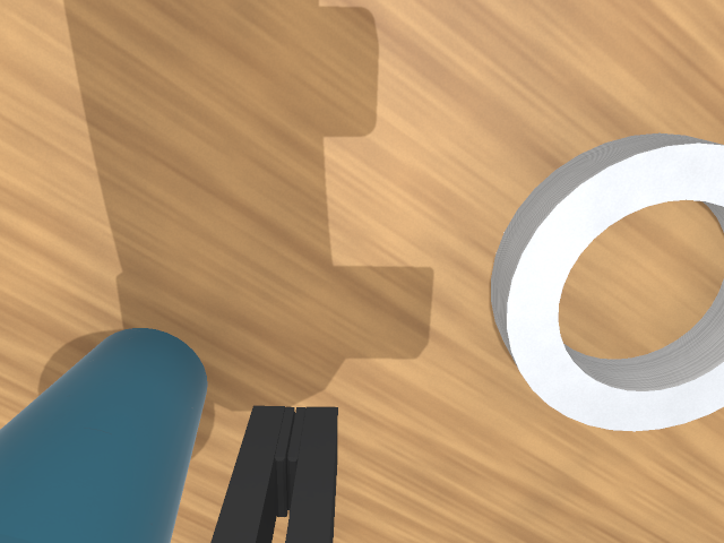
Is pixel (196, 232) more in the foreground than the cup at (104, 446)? Nope
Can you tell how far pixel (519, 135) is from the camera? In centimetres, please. 19.9 centimetres
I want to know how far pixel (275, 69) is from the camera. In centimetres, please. 18.9 centimetres
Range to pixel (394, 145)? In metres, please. 0.200 metres
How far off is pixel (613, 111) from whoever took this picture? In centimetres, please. 19.7 centimetres
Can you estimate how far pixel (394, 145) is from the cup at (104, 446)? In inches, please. 5.3 inches
